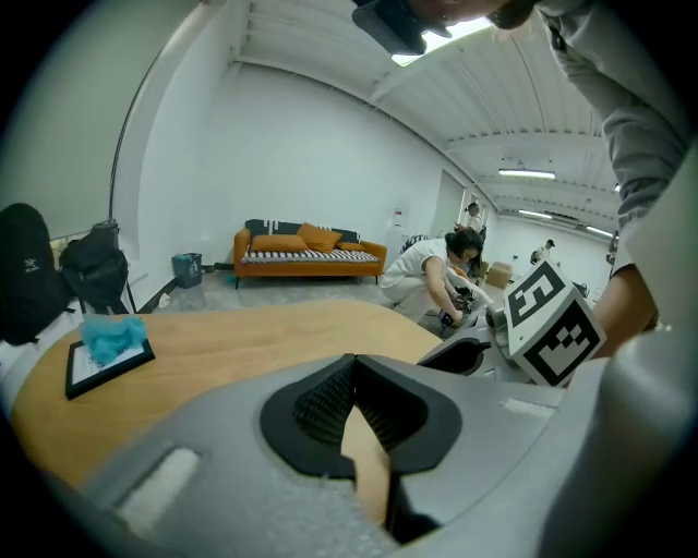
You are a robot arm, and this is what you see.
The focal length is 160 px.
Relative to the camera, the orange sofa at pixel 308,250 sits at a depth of 177 cm.
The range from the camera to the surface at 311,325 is 41 cm.
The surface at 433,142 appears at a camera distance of 255 cm.
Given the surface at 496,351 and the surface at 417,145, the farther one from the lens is the surface at 417,145.
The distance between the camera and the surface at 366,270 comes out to 207 cm.
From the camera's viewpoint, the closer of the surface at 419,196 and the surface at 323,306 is the surface at 323,306.
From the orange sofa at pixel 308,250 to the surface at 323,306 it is 137 cm.
